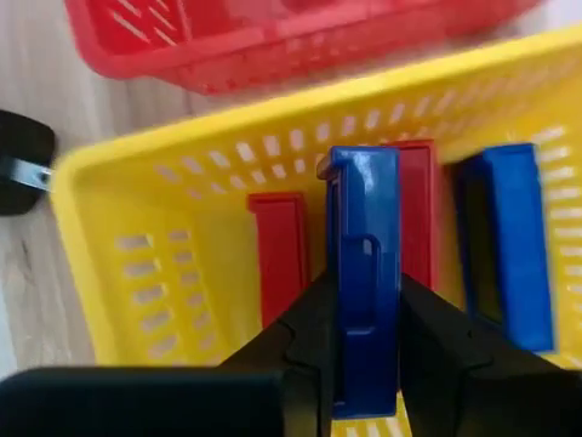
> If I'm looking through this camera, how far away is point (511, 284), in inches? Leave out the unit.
4.2
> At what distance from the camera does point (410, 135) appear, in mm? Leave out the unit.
124
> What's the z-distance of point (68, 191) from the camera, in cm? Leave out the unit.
8.8
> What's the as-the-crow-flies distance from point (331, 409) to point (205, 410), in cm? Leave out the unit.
4.9
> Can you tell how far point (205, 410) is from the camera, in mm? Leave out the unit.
37
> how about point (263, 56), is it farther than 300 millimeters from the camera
no
